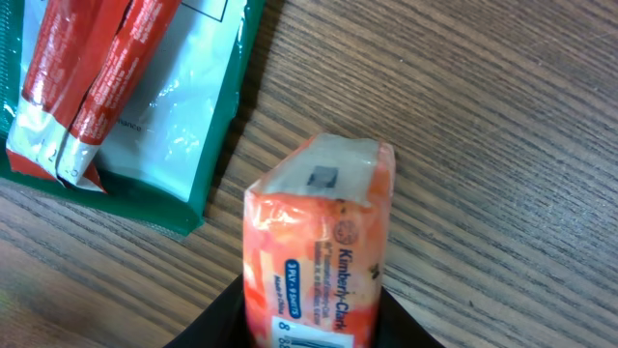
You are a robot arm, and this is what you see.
L/R offset to the orange snack pouch seen at (319, 202): 3 millimeters right
sideways offset of the green packet seen at (155, 160) from fingertips: 50 millimeters left
depth reading for the green packet seen at (155, 160): 103 millimeters
